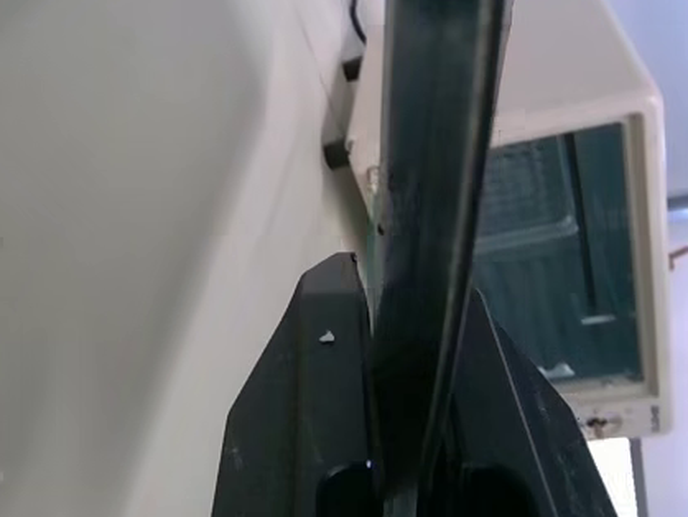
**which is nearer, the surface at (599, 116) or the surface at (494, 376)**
The surface at (494, 376)

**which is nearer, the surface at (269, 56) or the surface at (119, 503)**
The surface at (119, 503)

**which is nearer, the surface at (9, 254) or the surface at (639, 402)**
The surface at (9, 254)

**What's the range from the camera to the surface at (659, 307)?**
44.8 cm

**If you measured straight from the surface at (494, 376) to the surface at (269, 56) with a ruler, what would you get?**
29.1 cm

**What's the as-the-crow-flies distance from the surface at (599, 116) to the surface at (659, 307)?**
15.8 cm

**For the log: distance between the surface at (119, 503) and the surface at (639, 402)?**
45.7 cm

